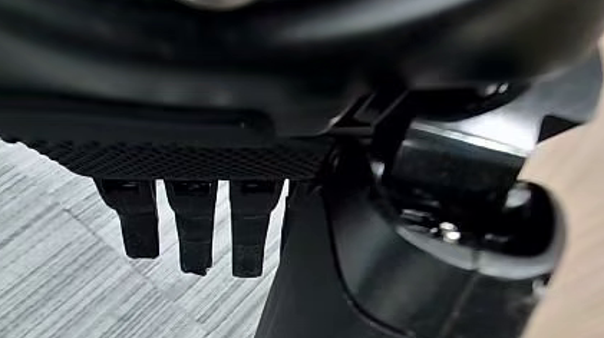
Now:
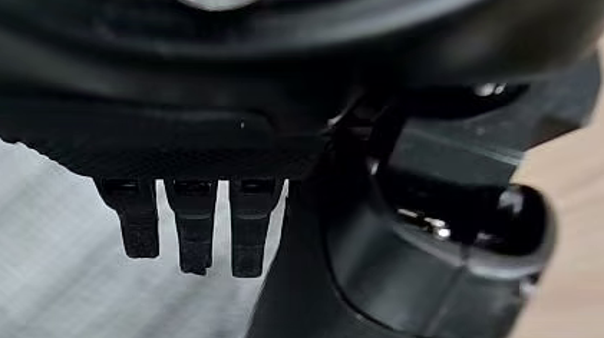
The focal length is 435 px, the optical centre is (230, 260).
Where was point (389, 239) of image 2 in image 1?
on the gripper
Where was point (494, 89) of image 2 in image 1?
on the gripper
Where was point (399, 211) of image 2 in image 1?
on the gripper
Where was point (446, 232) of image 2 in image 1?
on the gripper
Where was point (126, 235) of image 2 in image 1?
on the gripper
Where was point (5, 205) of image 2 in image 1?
out of view
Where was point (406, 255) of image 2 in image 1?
on the gripper
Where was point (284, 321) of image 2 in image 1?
on the gripper
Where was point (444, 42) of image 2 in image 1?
on the gripper
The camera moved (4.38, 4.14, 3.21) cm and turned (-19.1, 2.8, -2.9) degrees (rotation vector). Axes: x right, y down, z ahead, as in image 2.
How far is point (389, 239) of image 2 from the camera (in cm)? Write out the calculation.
Match in image 1: it moves with the camera, so can't triangulate
Estimated depth ≈ 6.1 cm
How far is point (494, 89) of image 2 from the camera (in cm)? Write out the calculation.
Match in image 1: it moves with the camera, so can't triangulate
Estimated depth ≈ 5.9 cm
